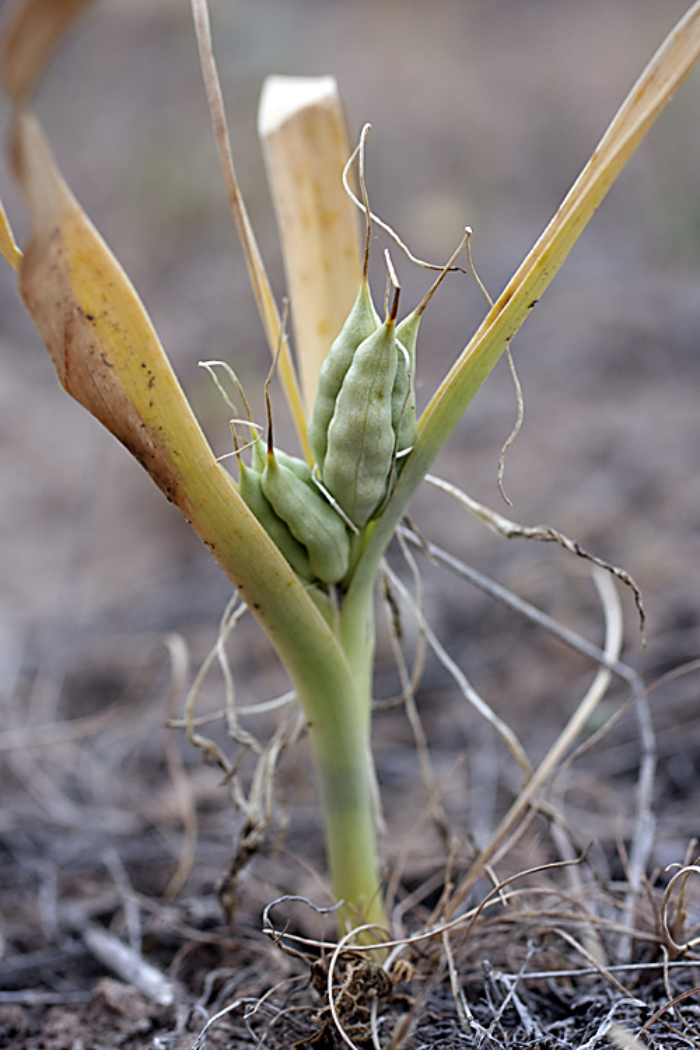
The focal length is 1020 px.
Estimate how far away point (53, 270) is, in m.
0.10
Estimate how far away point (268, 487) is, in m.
0.12
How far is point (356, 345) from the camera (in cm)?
11.5
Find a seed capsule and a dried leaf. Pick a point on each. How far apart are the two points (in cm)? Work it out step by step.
Seed capsule: pixel (364, 424), depth ≈ 11.3 cm
Dried leaf: pixel (100, 324), depth ≈ 10.5 cm
Gap across the image ≈ 2.9 cm
Depth gap = 11.3 - 10.5 = 0.8 cm
Total distance = √(gap across the image² + depth gap²) = √(2.9² + 0.8²) = 3.0 cm
